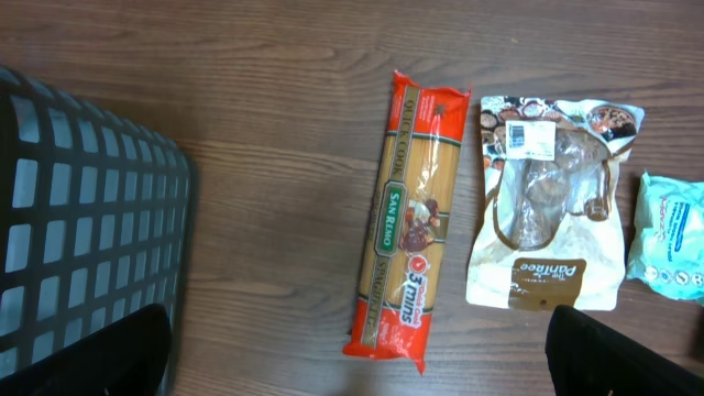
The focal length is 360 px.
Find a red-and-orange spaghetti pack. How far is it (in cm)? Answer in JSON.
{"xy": [407, 234], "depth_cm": 37.0}
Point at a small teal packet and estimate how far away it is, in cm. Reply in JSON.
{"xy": [666, 256], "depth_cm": 35.6}
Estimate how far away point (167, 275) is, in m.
0.364
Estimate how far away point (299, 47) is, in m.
0.417
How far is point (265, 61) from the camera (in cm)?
42.1
